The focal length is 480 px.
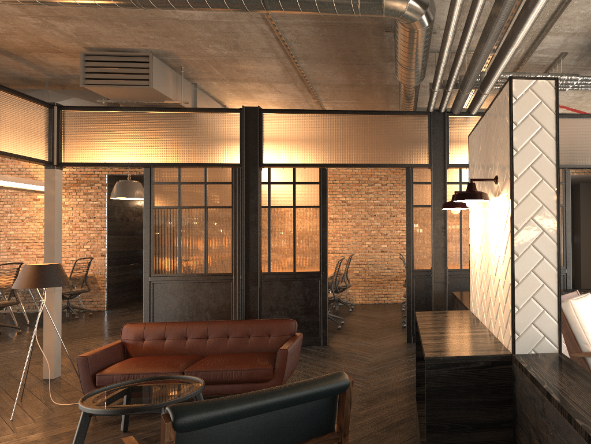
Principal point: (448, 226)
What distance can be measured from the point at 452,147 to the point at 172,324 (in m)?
3.20

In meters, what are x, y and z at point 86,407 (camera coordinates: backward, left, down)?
(-2.88, 2.16, 1.08)

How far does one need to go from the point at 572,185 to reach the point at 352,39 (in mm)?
9241

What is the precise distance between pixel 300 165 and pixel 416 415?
9.54 ft

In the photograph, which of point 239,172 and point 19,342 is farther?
point 19,342

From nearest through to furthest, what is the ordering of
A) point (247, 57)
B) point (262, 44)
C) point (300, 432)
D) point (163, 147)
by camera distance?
point (300, 432) < point (262, 44) < point (247, 57) < point (163, 147)

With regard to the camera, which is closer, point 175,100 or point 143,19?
point 143,19

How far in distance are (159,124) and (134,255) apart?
674 cm

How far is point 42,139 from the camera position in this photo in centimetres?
470

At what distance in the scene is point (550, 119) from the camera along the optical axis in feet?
7.40

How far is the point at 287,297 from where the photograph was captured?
6.08m

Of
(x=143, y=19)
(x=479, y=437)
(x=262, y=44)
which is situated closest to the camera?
(x=479, y=437)

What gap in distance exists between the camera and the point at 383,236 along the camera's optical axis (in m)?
9.89

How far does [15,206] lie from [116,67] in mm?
7028

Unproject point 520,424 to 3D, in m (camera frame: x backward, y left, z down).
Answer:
(-2.07, -0.32, 0.85)

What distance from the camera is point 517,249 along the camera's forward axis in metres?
2.22

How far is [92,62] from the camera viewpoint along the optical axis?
432cm

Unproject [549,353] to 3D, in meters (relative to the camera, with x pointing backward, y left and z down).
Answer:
(-2.22, -0.47, 0.59)

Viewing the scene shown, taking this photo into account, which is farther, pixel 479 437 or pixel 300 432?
pixel 479 437

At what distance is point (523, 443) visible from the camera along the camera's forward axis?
2.03 m

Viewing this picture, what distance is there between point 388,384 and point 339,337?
2309mm

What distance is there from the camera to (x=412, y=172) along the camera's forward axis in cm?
625

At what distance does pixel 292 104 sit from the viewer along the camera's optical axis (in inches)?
246
